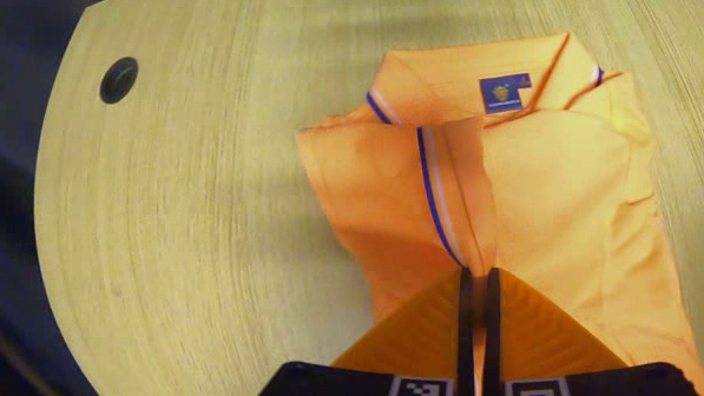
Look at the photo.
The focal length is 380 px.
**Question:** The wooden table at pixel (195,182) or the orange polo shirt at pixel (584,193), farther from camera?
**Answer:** That's the wooden table.

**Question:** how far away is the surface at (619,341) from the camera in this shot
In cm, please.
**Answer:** Approximately 20.0 cm.

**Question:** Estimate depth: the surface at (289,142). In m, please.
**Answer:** Estimated at 0.295 m.

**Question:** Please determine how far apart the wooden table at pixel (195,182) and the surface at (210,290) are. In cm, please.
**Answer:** Roughly 9.9 cm.

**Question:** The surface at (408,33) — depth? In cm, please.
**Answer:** Somewhere near 29.3 cm.

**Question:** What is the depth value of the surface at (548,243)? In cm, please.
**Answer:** Maybe 22.2 cm.

